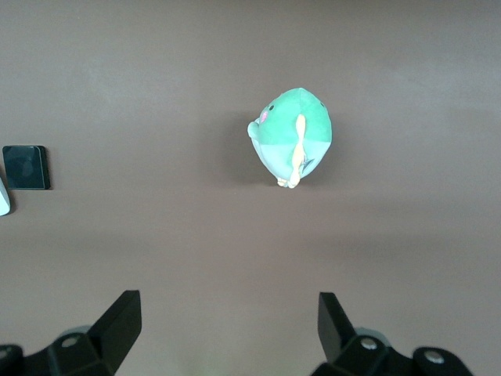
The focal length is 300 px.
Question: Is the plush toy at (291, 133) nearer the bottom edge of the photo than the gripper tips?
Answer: no

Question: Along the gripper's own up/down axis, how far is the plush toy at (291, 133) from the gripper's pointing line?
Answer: 10.5 cm up

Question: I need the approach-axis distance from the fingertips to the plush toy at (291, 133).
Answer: approx. 24.3 cm

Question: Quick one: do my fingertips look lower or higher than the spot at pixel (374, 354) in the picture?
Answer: higher

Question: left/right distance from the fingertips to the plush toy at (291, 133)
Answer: 6.4 cm to the right

